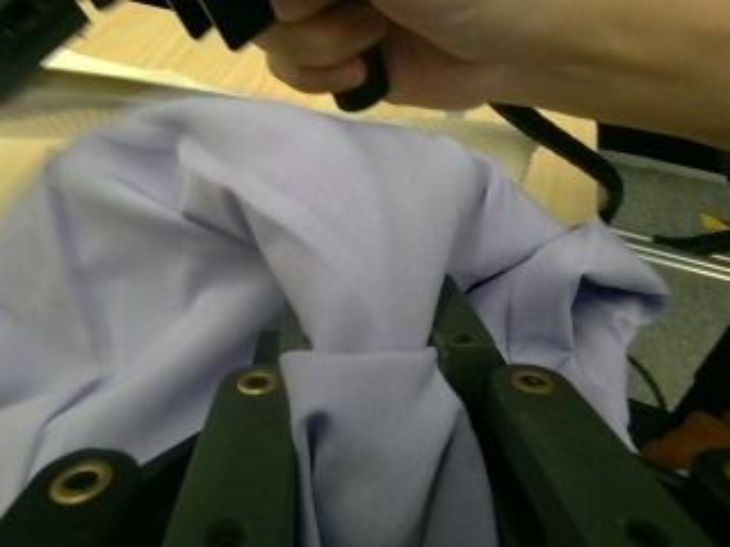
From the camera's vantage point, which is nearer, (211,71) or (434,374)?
(434,374)

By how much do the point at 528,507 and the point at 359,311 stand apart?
3.7 centimetres

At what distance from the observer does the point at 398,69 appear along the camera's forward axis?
0.198 meters

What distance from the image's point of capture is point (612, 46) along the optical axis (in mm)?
196

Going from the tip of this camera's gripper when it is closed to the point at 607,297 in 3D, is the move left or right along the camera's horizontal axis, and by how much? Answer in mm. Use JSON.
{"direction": "right", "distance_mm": 57}

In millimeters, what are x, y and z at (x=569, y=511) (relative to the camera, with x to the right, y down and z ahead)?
(21, 24, 52)

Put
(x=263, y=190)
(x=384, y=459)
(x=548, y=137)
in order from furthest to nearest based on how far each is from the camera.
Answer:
(x=548, y=137) → (x=263, y=190) → (x=384, y=459)

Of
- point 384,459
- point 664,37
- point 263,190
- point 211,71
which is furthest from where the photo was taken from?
point 211,71

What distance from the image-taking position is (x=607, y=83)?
21.0 cm

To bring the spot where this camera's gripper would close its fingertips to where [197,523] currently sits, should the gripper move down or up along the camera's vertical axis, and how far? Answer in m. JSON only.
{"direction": "down", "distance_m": 0.019}

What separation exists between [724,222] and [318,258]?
1.909 metres

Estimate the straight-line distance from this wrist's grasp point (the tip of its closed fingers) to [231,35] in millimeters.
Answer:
103

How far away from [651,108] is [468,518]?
0.215m

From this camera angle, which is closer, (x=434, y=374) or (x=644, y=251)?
(x=434, y=374)

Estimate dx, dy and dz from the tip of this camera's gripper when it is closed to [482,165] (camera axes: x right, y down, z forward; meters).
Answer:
(0.028, -0.033, 0.009)

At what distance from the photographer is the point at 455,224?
100mm

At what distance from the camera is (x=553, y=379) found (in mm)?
75

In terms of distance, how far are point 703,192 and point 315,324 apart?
1990 mm

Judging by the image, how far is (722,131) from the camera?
0.233m

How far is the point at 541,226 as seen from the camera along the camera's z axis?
5.21 inches

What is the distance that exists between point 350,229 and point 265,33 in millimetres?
123

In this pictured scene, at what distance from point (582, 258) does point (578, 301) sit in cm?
1.1

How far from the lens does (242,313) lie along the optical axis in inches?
3.94

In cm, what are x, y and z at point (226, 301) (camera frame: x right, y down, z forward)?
(-2.9, 0.6, 10.2)

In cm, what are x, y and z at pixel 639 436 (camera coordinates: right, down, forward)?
(23.8, 14.2, 45.3)

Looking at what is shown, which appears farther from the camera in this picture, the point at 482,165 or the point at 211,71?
the point at 211,71

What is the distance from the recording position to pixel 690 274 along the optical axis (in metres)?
1.477
